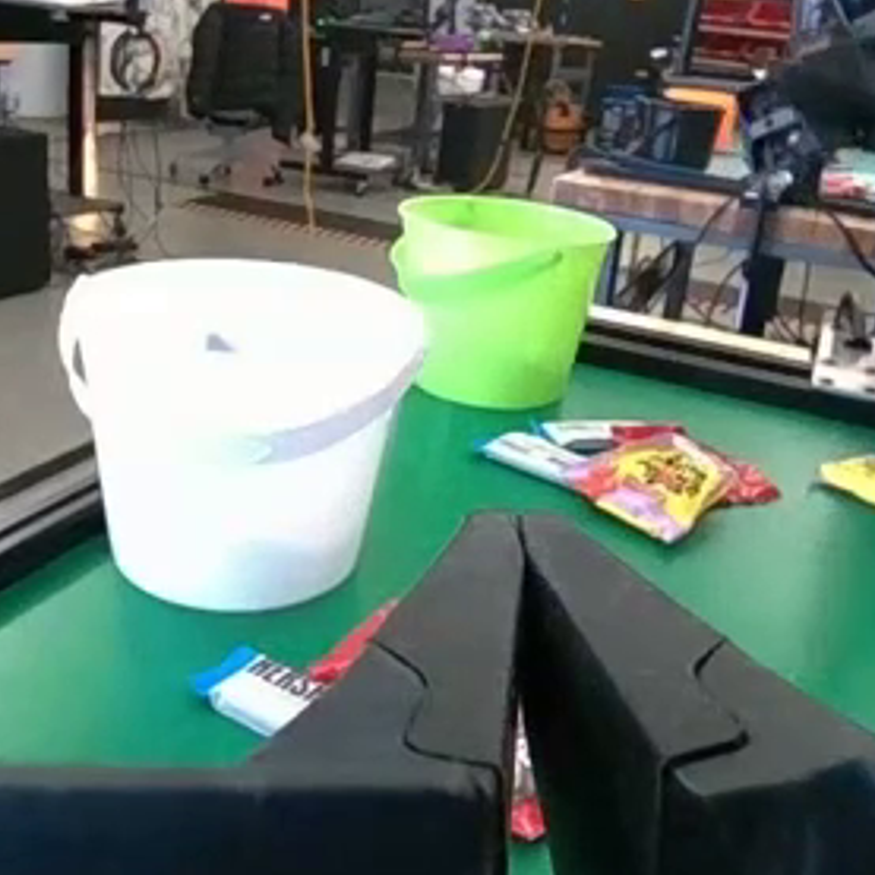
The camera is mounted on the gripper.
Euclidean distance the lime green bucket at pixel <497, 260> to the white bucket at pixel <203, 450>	30.0 cm
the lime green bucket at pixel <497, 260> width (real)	12.5 cm
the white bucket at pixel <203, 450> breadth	11.5 cm
